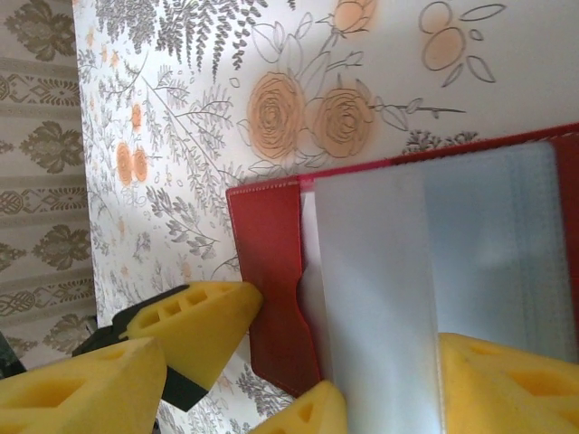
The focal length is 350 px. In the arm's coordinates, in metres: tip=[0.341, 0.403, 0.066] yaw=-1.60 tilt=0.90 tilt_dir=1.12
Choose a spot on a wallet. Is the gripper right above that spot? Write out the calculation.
Wallet: pixel (373, 258)
Spot straight below the gripper: (373, 316)
Error right in the image: about -0.001 m
Error up in the image: about 0.020 m
Image right, in the arm's axes = (cos(yaw), sin(yaw)) = (cos(-1.60), sin(-1.60)) = (-0.029, -1.000)
Image up, in the arm's axes = (-sin(yaw), cos(yaw)) = (1.000, -0.029)
Move = error right * image right + error up * image up = -0.001 * (-0.029, -1.000) + 0.020 * (1.000, -0.029) = (0.020, 0.000) m
Target = tip + move = (0.341, 0.403) + (0.020, 0.000) = (0.361, 0.403) m
Distance to move = sqrt(0.020^2 + 0.000^2) = 0.02000 m
Lined up (within 0.02 m)? 0.02000 >= 0.02, so no
